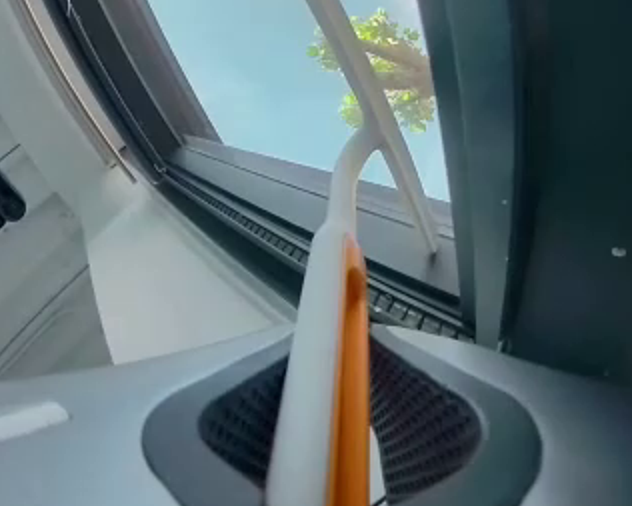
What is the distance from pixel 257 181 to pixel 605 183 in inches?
16.95

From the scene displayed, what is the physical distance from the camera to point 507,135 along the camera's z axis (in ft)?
0.201

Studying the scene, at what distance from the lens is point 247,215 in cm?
41.6

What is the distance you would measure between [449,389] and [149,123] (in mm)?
757

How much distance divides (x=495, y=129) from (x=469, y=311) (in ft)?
0.554

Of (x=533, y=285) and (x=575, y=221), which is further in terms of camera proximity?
(x=533, y=285)

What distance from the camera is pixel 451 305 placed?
0.228 meters

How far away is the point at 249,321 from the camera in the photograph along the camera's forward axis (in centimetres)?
39.3

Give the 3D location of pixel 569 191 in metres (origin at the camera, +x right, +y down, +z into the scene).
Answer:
(0.078, -0.015, 0.073)

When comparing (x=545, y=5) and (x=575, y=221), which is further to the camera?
(x=575, y=221)

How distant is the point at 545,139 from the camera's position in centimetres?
6.5

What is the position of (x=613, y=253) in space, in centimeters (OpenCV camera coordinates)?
(10.3, 0.6, 7.9)

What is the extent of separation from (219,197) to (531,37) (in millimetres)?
484

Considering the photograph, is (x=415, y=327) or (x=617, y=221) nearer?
(x=617, y=221)

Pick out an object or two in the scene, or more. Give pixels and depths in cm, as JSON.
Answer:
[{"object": "handle", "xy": [333, 275], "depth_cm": 11.0}]

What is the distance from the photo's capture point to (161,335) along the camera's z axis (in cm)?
43.3

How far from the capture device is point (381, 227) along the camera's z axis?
293 mm

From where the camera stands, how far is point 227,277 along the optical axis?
0.459m
